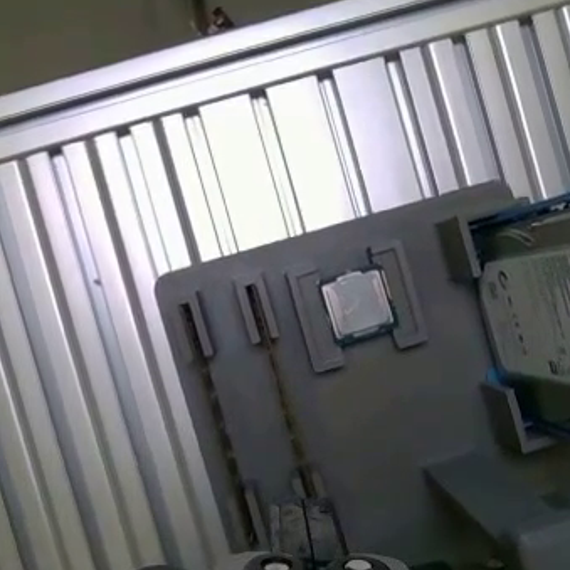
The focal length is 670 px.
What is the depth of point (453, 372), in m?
0.368
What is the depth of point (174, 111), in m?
0.373
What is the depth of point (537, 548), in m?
0.235
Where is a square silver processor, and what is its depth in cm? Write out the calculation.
Position in the image: (355, 296)
Endpoints: (349, 272), (368, 335)
Size in pixels = √((368 - 349)² + (335 - 272)²) = 66 px
Actual size ≈ 3.5 cm
Distance from the camera = focal length · actual size / size in pixels = 670 · 3.5 / 66 = 35.5 cm
